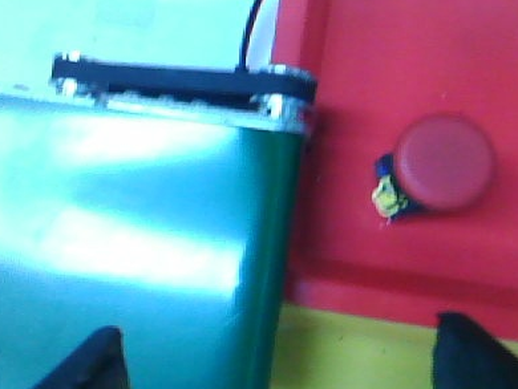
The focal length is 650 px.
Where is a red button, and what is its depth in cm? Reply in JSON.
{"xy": [445, 158], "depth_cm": 24.6}
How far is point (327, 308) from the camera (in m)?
0.288
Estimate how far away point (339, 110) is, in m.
0.329
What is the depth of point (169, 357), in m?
0.248
